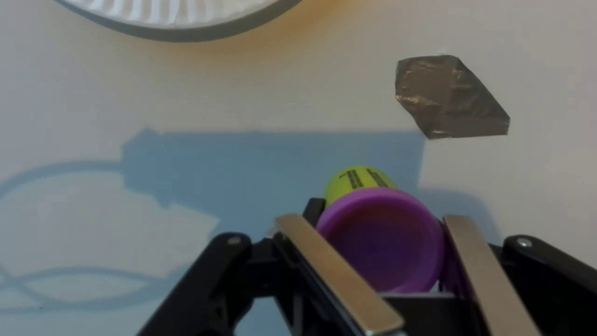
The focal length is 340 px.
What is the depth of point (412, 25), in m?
0.176
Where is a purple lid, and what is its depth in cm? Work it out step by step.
Pixel: (378, 225)
Endpoints: (347, 194), (435, 282)
Span in pixels = √((435 - 347)² + (282 - 194)²) = 124 px
Real span ≈ 4.6 cm
Distance from the camera = focal length · real span / span in pixels = 340 · 4.6 / 124 = 12.6 cm
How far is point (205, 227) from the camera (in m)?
0.227
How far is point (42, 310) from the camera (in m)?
0.258
